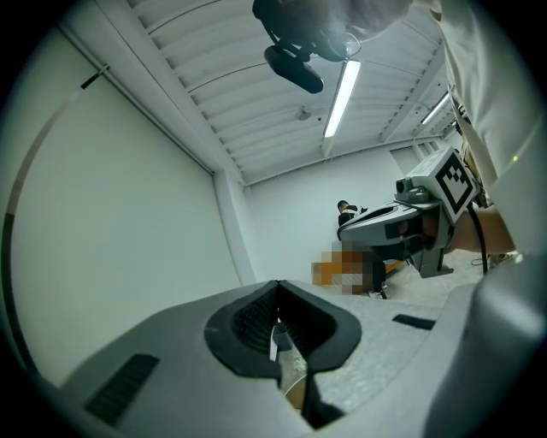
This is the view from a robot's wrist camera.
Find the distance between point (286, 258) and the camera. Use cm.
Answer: It's roughly 256.4 cm from the lens.
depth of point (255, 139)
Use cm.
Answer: It's 189.7 cm away.
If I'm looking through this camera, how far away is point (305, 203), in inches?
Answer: About 107.9 in from the camera.
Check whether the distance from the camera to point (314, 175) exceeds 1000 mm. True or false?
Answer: True
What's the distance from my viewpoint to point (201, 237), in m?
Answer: 1.123 m.
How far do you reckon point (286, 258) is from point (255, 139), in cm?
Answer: Roughly 229.2 cm in a straight line.
